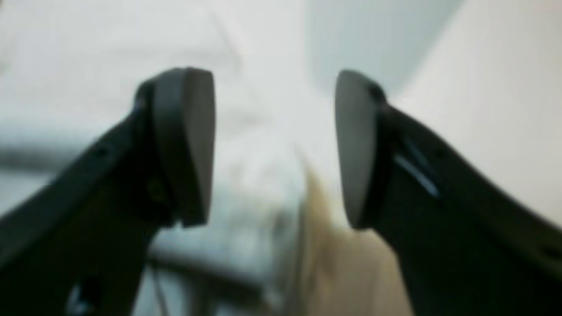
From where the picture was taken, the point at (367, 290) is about 7 inches away.
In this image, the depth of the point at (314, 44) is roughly 9 inches.
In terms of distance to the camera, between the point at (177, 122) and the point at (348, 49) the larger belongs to the point at (348, 49).
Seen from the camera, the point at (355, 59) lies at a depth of 9 inches.
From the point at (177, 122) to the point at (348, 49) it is 7 inches.
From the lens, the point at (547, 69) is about 9 inches away.
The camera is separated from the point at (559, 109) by 9 inches.
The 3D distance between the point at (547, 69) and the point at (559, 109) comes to 1 inch.
